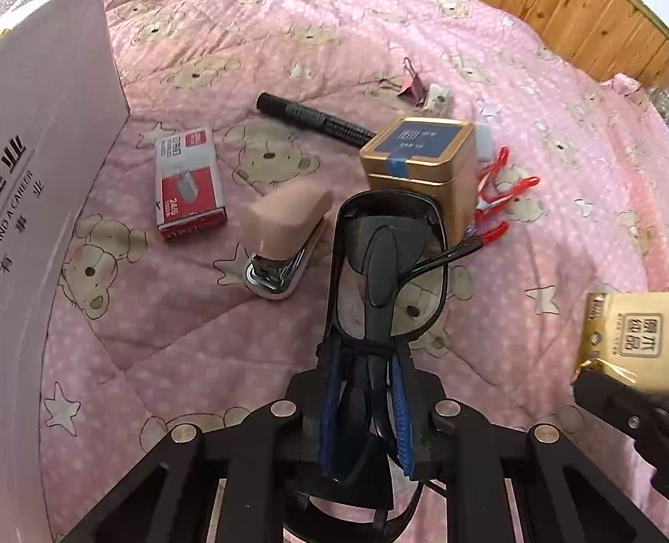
Query: Which one is closer to the lens, point (358, 270) or point (617, 278), in this image?
Result: Point (358, 270).
Query: What distance is point (167, 251) from the camera at in cm? Say it as you would aloud.
Result: Sixteen centimetres.
Query: Judging from the image, how far is point (166, 33) from point (617, 278) in cm? Say it as you would aloud.
Result: Fifty centimetres.
Query: i need the depth for point (198, 145)
(Unit: cm) Say it as you would aloud.
Result: Seventeen centimetres.
Query: Is point (441, 296) further away from the camera than point (166, 33)?
Result: Nope.
Query: What's the depth to point (428, 274) in cm? Say it as you would aloud.
Result: Seventeen centimetres.
Query: what is distance between point (358, 270) and point (428, 274)
(Unit: cm) Say it as you would aloud.
Result: Six centimetres.
